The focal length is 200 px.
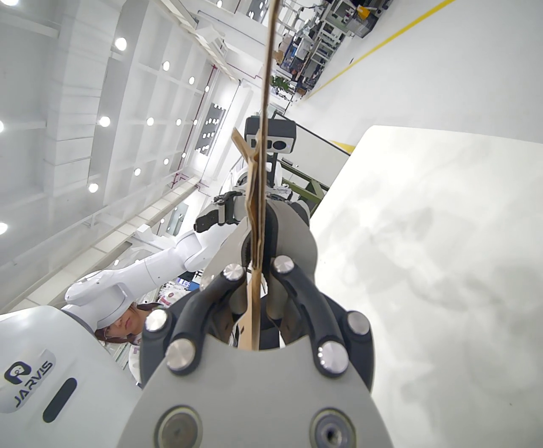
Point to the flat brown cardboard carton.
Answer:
[265,127]

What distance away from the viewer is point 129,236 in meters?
5.271

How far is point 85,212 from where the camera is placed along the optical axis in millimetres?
4475

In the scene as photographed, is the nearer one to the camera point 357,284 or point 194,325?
point 194,325

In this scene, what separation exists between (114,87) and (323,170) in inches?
181.34

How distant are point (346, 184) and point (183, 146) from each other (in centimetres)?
714.0

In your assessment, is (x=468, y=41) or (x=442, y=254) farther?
(x=468, y=41)

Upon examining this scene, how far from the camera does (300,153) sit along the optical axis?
160.4 cm

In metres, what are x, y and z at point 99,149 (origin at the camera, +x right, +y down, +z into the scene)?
(-3.678, -1.378, 4.292)

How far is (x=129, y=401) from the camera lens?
36.0 cm

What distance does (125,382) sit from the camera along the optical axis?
38.0cm

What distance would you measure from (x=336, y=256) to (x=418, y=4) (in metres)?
3.119

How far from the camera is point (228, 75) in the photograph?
6.082m

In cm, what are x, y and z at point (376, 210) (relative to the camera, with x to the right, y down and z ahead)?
(21.9, -0.2, 39.5)

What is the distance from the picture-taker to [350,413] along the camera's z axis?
45 millimetres

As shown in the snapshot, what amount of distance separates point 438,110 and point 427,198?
131.8 centimetres

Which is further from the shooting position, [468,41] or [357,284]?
[468,41]

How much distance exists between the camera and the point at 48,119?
2973 millimetres
